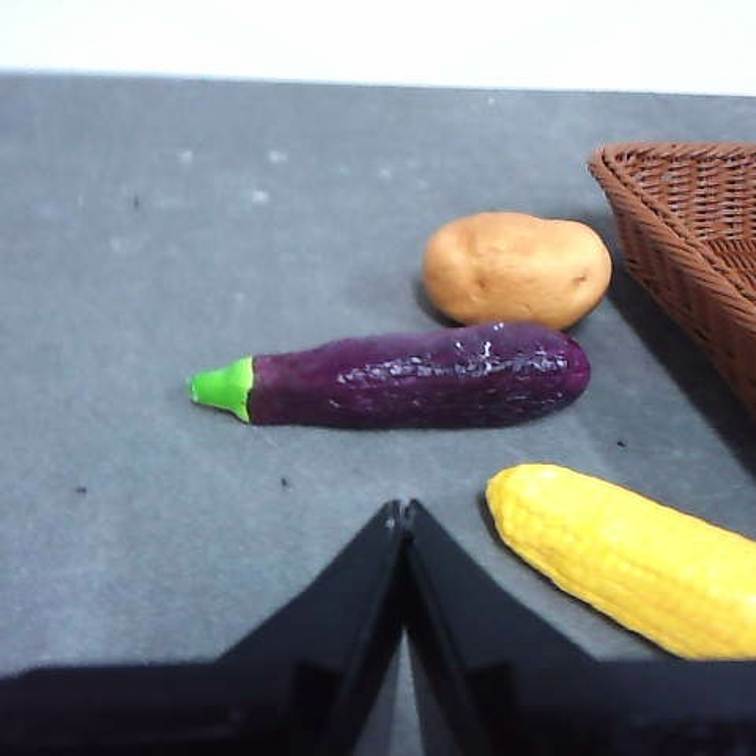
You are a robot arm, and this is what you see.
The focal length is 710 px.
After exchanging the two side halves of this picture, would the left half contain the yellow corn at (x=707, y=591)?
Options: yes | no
yes
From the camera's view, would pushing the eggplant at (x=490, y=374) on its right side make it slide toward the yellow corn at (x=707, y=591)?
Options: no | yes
no
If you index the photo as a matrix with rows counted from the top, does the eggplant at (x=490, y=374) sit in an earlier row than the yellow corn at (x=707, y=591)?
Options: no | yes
yes
